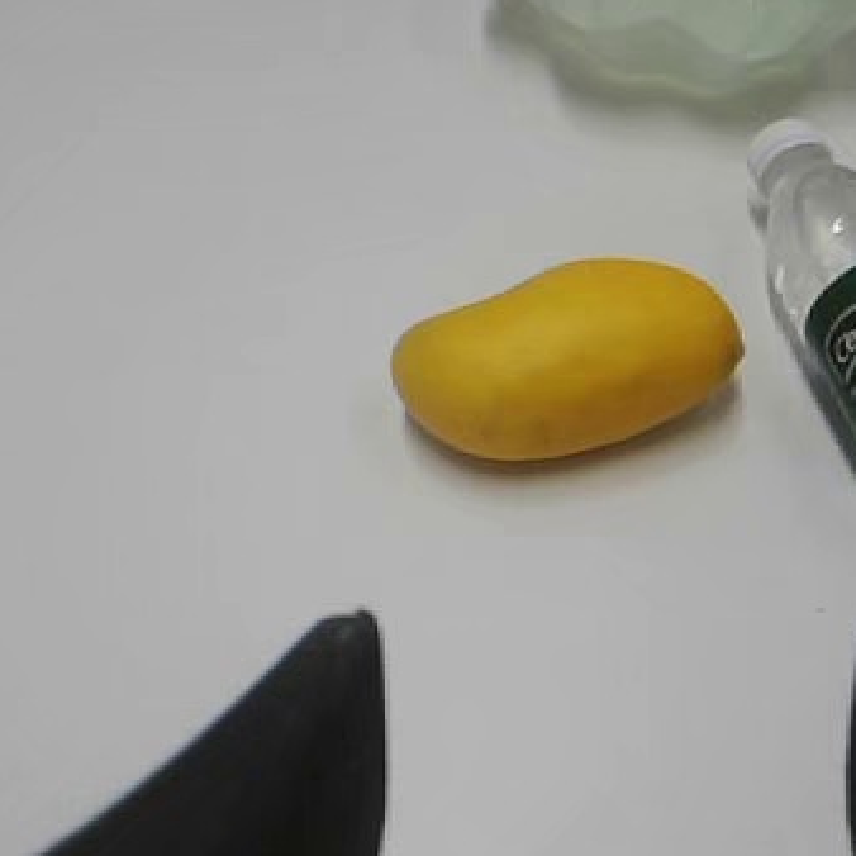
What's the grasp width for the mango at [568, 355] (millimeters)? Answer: 62
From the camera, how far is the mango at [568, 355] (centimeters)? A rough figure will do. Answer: 40
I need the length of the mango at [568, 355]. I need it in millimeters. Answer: 113
